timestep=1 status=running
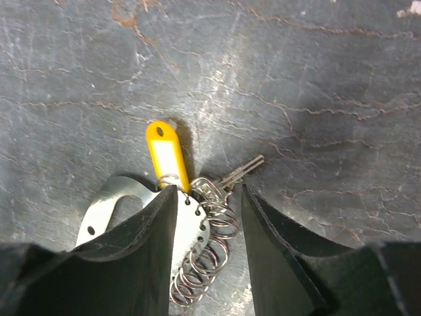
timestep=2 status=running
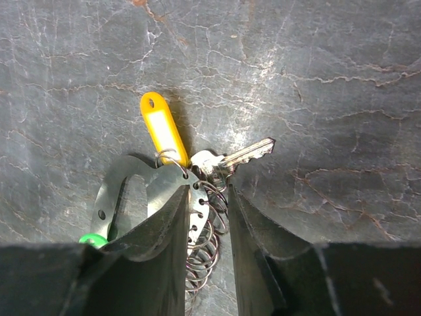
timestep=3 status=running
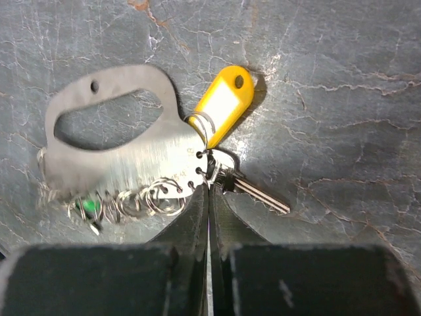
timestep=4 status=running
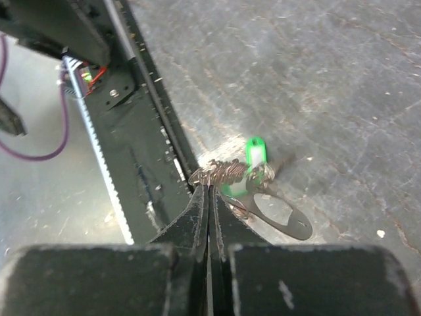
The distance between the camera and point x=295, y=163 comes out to 31 cm.
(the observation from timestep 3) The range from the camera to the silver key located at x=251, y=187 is 15 cm.
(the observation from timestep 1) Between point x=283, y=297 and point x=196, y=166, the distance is 11 cm.
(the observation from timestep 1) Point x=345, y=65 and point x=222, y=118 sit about 6 cm from each other.
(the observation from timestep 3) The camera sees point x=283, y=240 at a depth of 15 cm.
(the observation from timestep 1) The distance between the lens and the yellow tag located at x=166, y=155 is 16 cm.
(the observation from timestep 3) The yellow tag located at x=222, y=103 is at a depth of 13 cm.
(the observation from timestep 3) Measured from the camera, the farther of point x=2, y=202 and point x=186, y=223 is point x=2, y=202.
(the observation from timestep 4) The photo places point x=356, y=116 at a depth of 28 cm.
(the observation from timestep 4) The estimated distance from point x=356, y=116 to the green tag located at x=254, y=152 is 11 cm.
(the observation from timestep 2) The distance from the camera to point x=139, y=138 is 18 cm.
